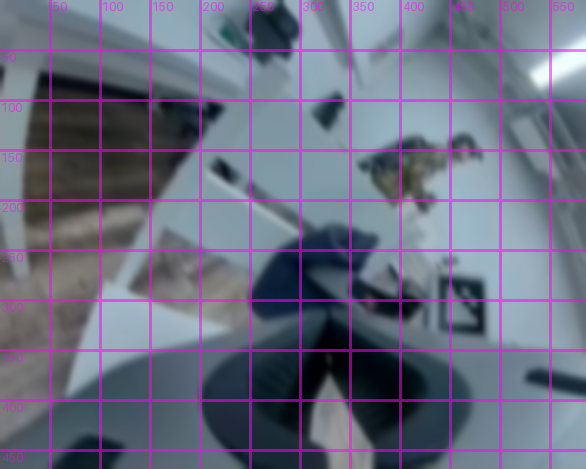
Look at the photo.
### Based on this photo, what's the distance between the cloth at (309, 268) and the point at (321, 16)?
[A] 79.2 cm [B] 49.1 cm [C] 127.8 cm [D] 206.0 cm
D

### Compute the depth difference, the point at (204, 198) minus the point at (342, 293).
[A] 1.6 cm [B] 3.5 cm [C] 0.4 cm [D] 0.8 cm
B

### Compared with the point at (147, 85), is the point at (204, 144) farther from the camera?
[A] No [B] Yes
A

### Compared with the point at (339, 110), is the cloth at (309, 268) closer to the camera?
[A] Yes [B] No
A

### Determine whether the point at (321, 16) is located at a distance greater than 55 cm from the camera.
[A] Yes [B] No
A

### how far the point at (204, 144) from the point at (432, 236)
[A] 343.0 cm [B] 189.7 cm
B

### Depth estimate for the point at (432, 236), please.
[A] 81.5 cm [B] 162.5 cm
B

